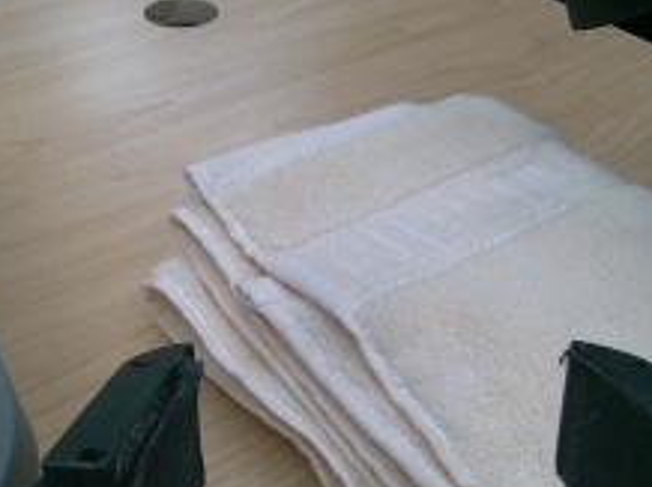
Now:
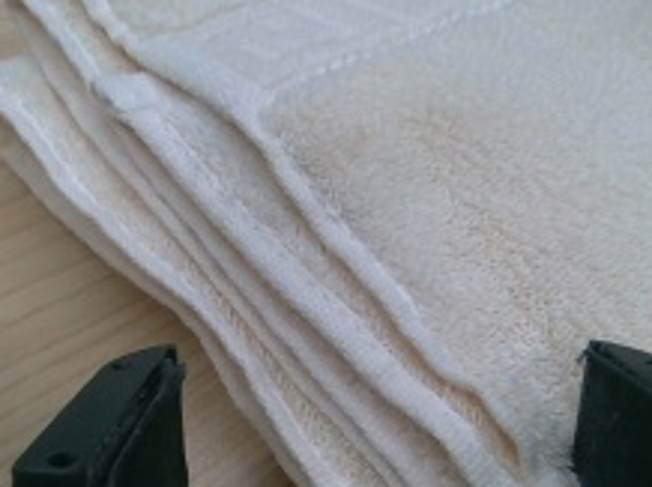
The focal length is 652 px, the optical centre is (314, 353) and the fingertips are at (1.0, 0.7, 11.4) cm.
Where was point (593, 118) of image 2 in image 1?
[567, 323]
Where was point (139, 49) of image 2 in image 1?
[265, 261]
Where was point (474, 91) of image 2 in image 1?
[489, 303]
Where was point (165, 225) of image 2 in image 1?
[286, 383]
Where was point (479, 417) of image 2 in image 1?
out of view
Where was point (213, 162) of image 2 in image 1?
[321, 343]
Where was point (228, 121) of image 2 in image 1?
[332, 317]
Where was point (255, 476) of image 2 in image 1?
out of view
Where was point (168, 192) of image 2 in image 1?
[288, 360]
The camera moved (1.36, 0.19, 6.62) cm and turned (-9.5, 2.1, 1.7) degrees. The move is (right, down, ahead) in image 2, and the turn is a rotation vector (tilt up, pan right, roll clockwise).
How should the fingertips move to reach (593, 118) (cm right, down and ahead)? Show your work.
Same point in image 1: (567, 323)
Lens distortion: small
Corrected for the turn = (567, 323) rotated by (9.5, -2.1, -1.7) degrees = (543, 207)
Disparity in y = 207 - 118 = 89 px
Pixels from centre = 207 - 353 = -146 px
Depth = (focal length · move down - pixels from centre · move ahead) / disparity = (652 · 0.19 - (-146) · 6.62) / 89 = (123.88 - (-966.52)) / 89 = 1090.4 / 89 = 12.3 cm
Right of the camera = (x - centre x) · depth / focal length = (593 - 314) · 12.3 / 652 = 5.3 cm
Down from the camera = (y - centre y) · depth / focal length = (118 - 353) · 12.3 / 652 = -4.4 cm
Offset = (right, down, depth) - fingertips = (5.3, -4.4, 12.3) - (1.0, 0.7, 11.4) = (4.3, -5.1, 0.9) cm
Between the fingers? no
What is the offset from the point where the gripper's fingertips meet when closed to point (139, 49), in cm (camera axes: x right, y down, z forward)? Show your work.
Same point in image 1: (265, 261)
Lens distortion: small
Corrected for the turn = (265, 261) rotated by (9.5, -2.1, -1.7) degrees = (234, 148)
Disparity in y = 148 - 49 = 99 px
Pixels from centre = 148 - 353 = -205 px
Depth = (focal length · move down - pixels from centre · move ahead) / disparity = (652 · 0.19 - (-205) · 6.62) / 99 = (123.88 - (-1357.1)) / 99 = 1480.98 / 99 = 15.0 cm
Right of the camera = (x - centre x) · depth / focal length = (139 - 314) · 15.0 / 652 = -4.0 cm
Down from the camera = (y - centre y) · depth / focal length = (49 - 353) · 15.0 / 652 = -7.0 cm
Offset = (right, down, depth) - fingertips = (-4.0, -7.0, 15.0) - (1.0, 0.7, 11.4) = (-5.0, -7.7, 3.6) cm
Between the fingers? no
